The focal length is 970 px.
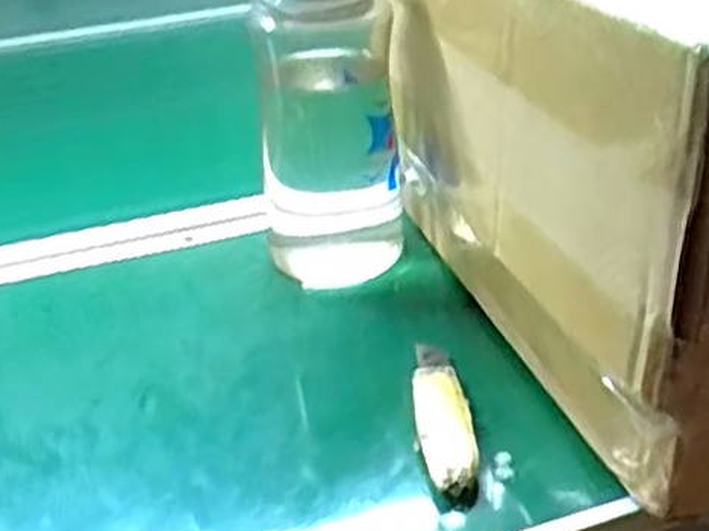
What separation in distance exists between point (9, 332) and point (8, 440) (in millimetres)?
85

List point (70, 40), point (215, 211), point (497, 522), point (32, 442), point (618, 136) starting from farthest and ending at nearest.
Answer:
point (70, 40) > point (215, 211) > point (32, 442) > point (497, 522) > point (618, 136)

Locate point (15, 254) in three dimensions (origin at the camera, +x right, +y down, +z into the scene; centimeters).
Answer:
(-22.2, -0.7, 63.2)

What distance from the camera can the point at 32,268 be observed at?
632mm

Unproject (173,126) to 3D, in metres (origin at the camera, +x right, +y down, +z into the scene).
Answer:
(-0.223, -0.172, 1.188)

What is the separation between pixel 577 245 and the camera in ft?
1.40

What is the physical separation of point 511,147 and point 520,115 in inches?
0.72

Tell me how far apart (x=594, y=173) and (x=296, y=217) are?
1.032 ft

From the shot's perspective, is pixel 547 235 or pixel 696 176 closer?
pixel 696 176

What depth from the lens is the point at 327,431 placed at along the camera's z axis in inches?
19.35

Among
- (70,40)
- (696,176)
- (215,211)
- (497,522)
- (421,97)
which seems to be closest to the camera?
(696,176)

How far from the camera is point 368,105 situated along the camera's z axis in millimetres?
626

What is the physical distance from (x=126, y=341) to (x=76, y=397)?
0.05 metres

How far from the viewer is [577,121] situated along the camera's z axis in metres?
0.41

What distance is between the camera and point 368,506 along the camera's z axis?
17.81 inches

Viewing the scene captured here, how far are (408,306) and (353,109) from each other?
0.14 meters

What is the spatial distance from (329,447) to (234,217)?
0.786ft

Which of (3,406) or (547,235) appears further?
(3,406)

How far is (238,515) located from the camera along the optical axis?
0.45 meters

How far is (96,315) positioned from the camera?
0.57 m

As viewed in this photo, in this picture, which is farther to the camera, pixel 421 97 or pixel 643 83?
pixel 421 97

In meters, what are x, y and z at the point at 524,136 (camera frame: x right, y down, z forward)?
(0.080, -0.061, 0.457)

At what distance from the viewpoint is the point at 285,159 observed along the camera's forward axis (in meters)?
0.65
